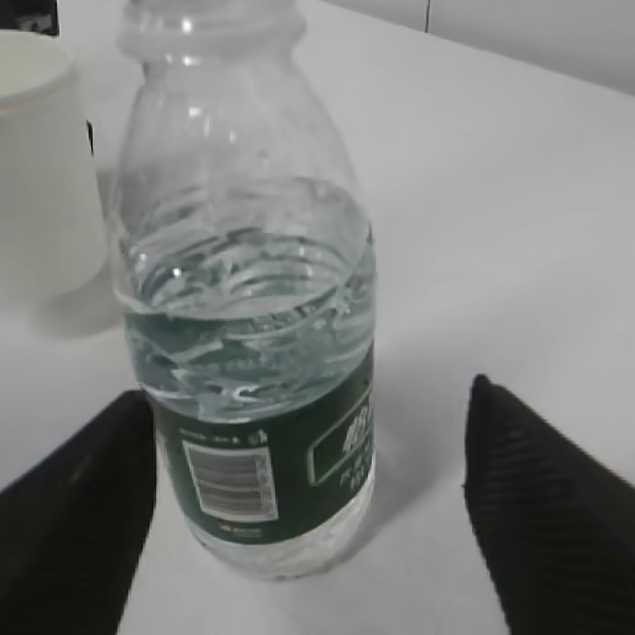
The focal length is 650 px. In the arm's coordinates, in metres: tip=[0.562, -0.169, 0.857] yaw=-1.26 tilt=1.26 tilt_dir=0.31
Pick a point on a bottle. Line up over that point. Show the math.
Bottle: at (249, 344)
Going straight down, the gripper lands at: (305, 631)
Error right in the picture ≈ -0.014 m
Error up in the picture ≈ 0.023 m
Picture right, in the arm's axes = (cos(yaw), sin(yaw)) = (cos(-1.26), sin(-1.26)) = (0.306, -0.952)
Picture up, in the arm's axes = (-sin(yaw), cos(yaw)) = (0.952, 0.306)
Move = error right × picture right + error up × picture up = -0.014 × (0.306, -0.952) + 0.023 × (0.952, 0.306) = (0.018, 0.020) m
Goal = tip + move = (0.562, -0.169) + (0.018, 0.020) = (0.580, -0.149) m
Distance to move = √(0.018² + 0.020²) = 0.027 m
Lined up already (within 0.02 m)? 0.027 ≥ 0.02, so no
